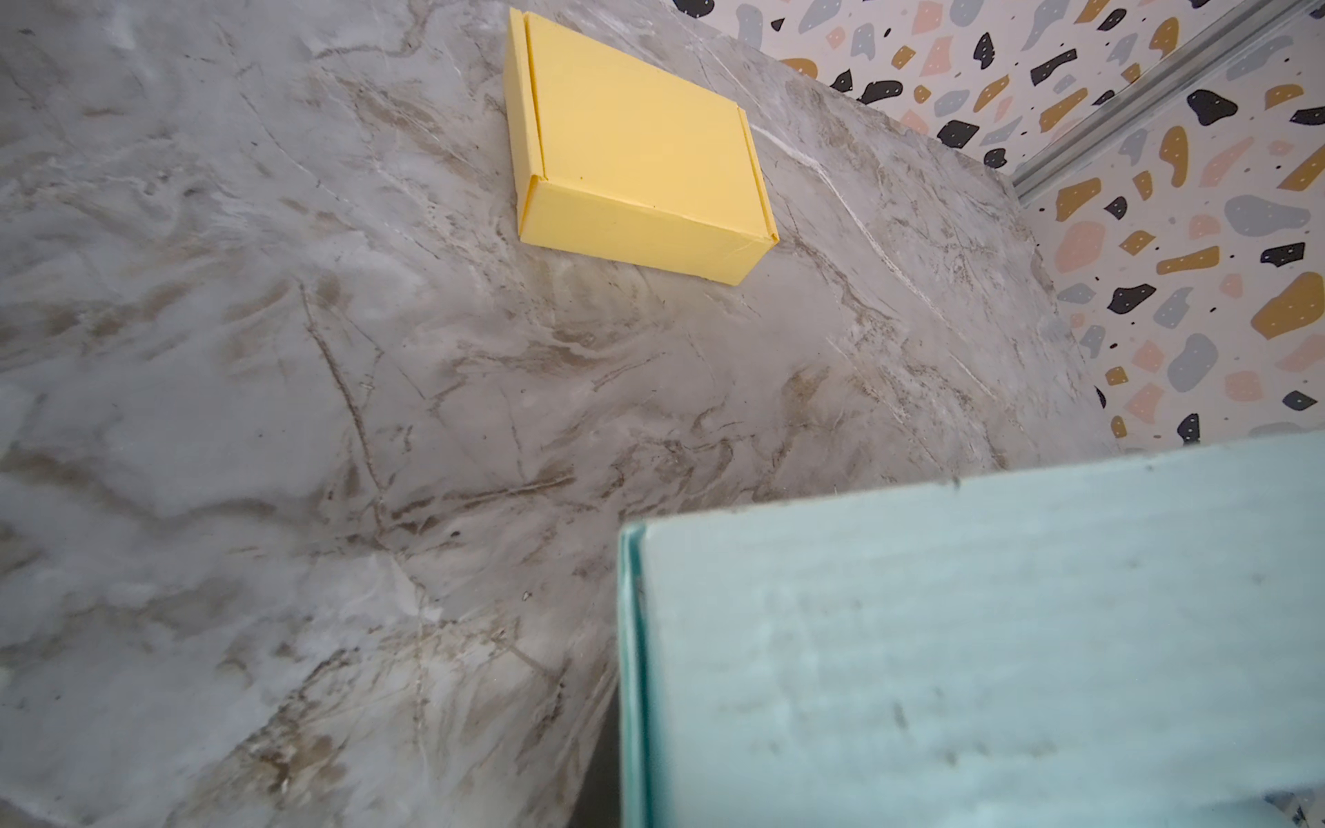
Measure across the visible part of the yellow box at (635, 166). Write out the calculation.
Physical size: about 11.1 cm
Endpoints: (617, 260), (656, 67)
Size in pixels = sqrt((656 - 617)^2 + (260 - 67)^2) = 197 px
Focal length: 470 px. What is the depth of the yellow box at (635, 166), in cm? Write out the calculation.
Distance from the camera = focal length * physical size / size in pixels = 470 * 11.1 / 197 = 26.5 cm
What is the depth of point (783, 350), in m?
0.324
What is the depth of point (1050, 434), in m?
0.473
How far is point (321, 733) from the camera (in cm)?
15.8
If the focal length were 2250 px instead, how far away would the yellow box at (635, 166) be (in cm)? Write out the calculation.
Distance from the camera = focal length * physical size / size in pixels = 2250 * 11.1 / 197 = 126.8 cm
